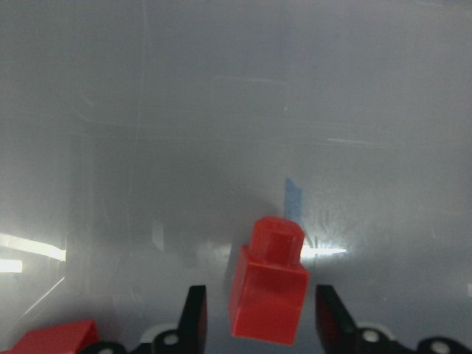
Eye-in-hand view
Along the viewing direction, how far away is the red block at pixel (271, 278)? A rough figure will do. The camera is 16 centimeters from the red block at pixel (271, 278).
